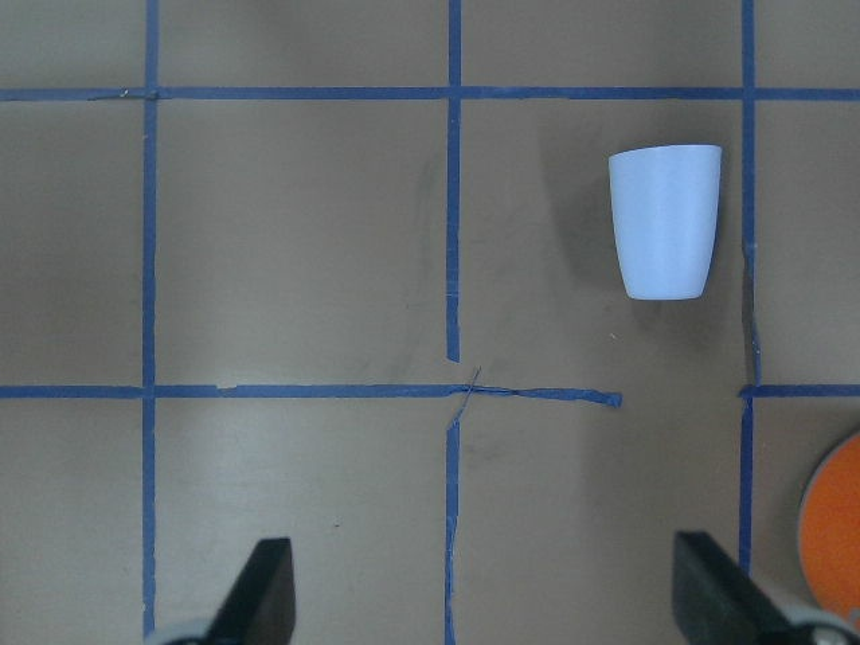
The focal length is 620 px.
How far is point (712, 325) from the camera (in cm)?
50.7
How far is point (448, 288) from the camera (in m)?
0.504
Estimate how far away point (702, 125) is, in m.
0.504
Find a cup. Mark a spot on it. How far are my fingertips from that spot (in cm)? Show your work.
Where the fingertips would meet: pixel (479, 549), depth ~ 16.0 cm
Cup: pixel (664, 187), depth ~ 43.7 cm
Forward = object depth - fingertip depth = 43.7 - 16.0 = 27.7 cm
Right of the fingertips ~ 15.1 cm
Down from the fingertips ~ -15.4 cm
Total distance = sqrt(forward**2 + right**2 + down**2) = sqrt(27.7**2 + 15.1**2 + (-15.4)**2) = 35.1 cm
